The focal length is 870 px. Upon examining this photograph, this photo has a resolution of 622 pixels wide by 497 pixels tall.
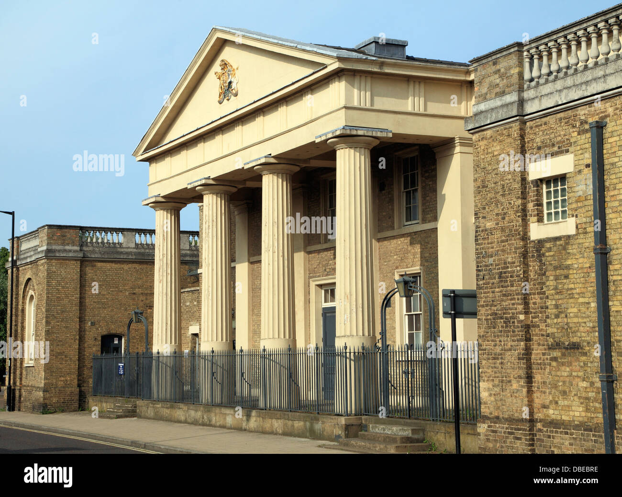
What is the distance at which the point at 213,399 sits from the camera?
969 inches

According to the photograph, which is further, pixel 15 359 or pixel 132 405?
pixel 15 359

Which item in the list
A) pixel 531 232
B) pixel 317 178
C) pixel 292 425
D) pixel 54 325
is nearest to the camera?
pixel 531 232

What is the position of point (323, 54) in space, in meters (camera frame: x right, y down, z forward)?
(0.30, -4.65, 20.92)

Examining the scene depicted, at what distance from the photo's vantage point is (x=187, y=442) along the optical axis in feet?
64.3

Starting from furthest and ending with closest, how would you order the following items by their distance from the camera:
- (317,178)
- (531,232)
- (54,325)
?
(54,325), (317,178), (531,232)

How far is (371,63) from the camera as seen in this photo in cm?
2036

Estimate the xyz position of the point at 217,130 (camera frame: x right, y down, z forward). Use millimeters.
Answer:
(-2837, -3584, 26391)

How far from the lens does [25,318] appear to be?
131ft

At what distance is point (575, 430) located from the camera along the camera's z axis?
13117 millimetres

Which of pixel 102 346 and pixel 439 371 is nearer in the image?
pixel 439 371

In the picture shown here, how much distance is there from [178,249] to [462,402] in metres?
15.5

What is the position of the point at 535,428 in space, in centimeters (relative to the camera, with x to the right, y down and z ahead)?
(355, 285, 1380)

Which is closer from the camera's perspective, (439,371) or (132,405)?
(439,371)

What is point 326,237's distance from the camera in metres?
27.2

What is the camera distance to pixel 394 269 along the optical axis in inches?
947

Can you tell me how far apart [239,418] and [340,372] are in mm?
4261

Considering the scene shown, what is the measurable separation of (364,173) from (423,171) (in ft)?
10.3

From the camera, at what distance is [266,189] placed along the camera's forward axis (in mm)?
23484

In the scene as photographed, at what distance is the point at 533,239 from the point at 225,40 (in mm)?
14914

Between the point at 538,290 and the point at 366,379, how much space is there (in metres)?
6.14

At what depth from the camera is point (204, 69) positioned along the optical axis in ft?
90.7

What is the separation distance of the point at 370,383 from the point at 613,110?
28.3 ft
